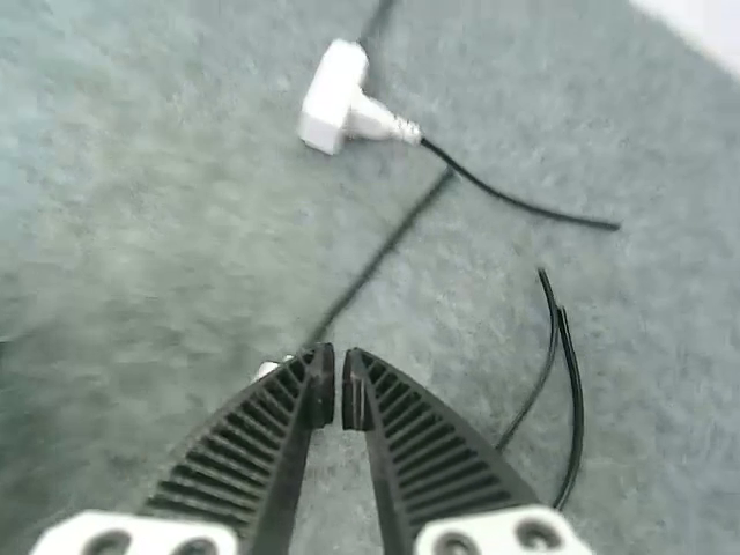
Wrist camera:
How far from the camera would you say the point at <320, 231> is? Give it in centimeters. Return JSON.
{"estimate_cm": 26.6}

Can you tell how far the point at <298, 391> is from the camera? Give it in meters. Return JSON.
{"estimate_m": 0.111}

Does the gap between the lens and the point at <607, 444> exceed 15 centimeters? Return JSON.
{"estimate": true}

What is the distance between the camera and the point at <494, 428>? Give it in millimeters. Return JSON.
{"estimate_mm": 256}

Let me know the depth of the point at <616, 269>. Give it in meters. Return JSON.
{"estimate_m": 0.293}

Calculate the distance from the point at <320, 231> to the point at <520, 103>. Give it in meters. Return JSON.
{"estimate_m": 0.146}

